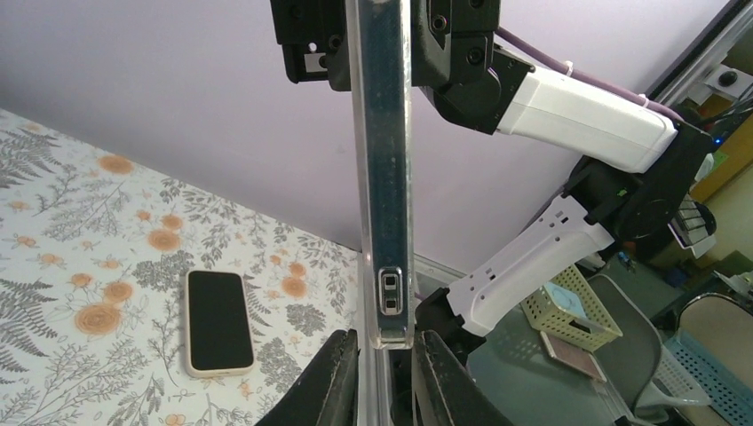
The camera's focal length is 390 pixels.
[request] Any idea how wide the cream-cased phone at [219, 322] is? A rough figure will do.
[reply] 7 centimeters
